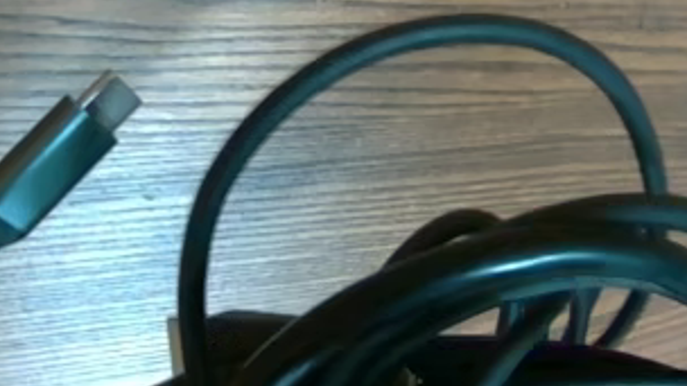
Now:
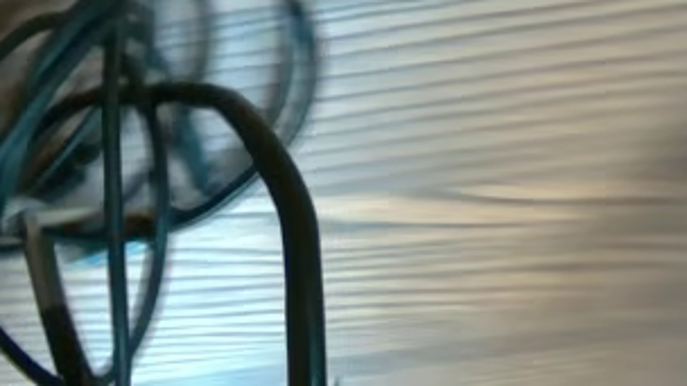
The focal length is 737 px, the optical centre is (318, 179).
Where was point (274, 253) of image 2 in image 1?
[101, 27]
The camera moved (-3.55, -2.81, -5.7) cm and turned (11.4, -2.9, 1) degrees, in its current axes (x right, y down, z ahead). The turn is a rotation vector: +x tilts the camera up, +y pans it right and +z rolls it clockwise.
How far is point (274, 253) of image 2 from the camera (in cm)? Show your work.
Match in image 1: (101, 27)
Lens distortion: small
With the camera's turn undone = (101, 27) rotated by (-11.4, 2.9, -1) degrees = (144, 180)
Shift in x = 144 - 274 = -130 px
Pixels from centre = 144 - 318 = -174 px
Depth = (focal length × move right - pixels from centre × move ahead) / shift = (737 × (-3.55) - (-174) × (-5.7)) / (-130) = (-2616.35 - 991.8) / (-130) = -3608.15 / (-130) = 27.8 cm
